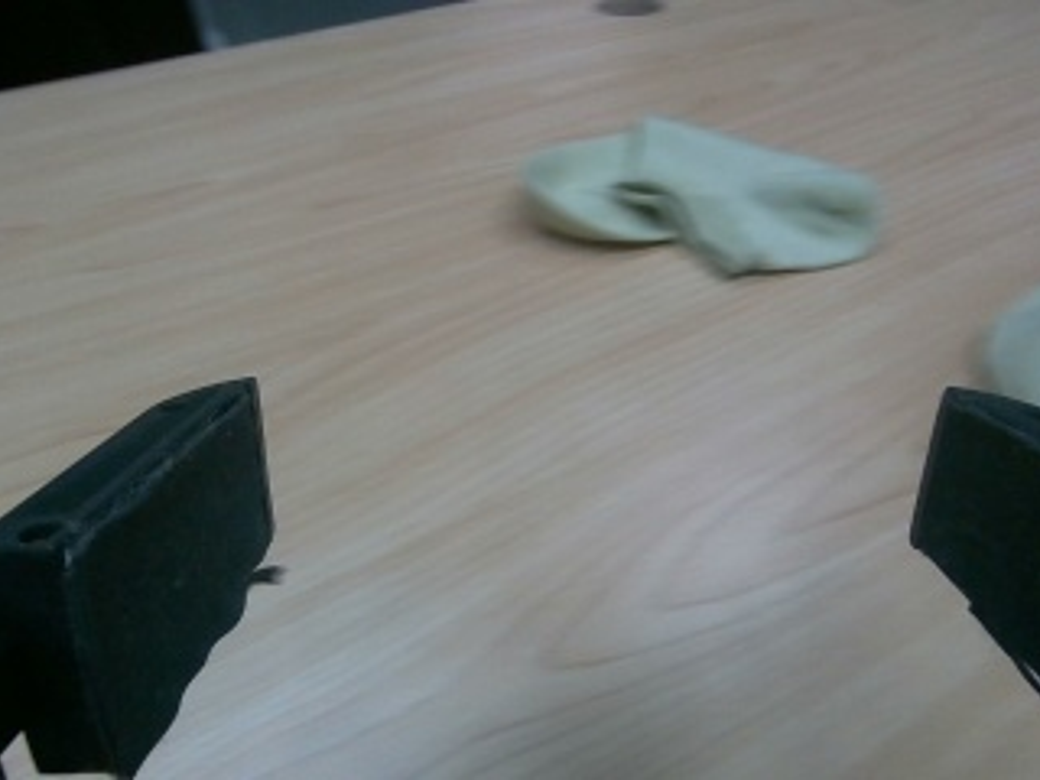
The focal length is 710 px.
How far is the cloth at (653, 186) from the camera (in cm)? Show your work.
Physical size ≈ 13.6 cm
Edges: (533, 157), (875, 239)
Size in pixels = √((875 - 533)² + (239 - 157)²) = 352 px
Depth = focal length × physical size / size in pixels = 710 × 13.6 / 352 = 27.4 cm
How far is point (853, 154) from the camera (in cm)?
32.0
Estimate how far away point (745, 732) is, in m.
0.137
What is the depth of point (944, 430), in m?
0.089
